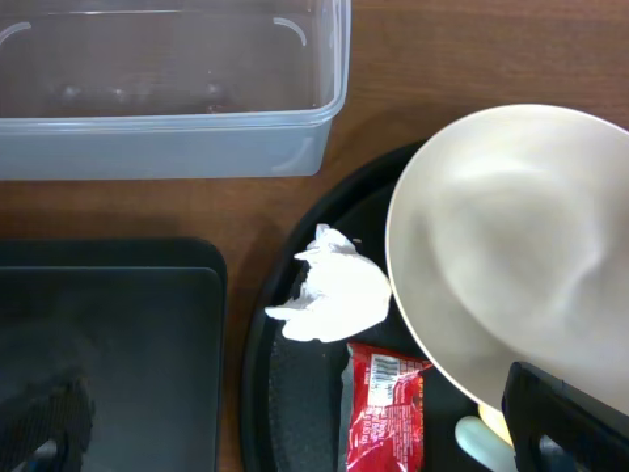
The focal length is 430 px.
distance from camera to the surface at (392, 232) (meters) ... 0.261
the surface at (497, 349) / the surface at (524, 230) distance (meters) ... 0.090
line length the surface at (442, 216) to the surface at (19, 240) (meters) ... 0.304
